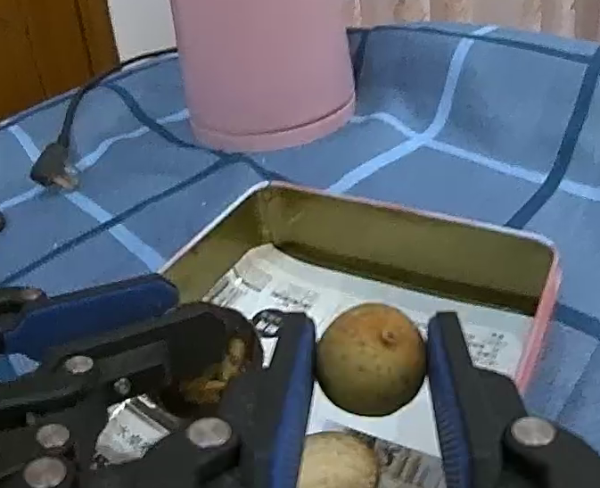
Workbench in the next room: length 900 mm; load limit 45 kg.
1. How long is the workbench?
The workbench is 900 mm long.
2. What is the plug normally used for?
Connecting a device to mains power
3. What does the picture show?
A black and blue gripper holds a small round brownish-green object over an open, paper-lined tin on a cloth-covered surface.
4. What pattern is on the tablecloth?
Checks of light and dark blue lines
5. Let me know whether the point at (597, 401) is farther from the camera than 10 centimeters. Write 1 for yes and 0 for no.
1
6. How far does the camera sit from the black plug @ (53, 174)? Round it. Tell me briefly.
Somewhere near 39 centimeters.
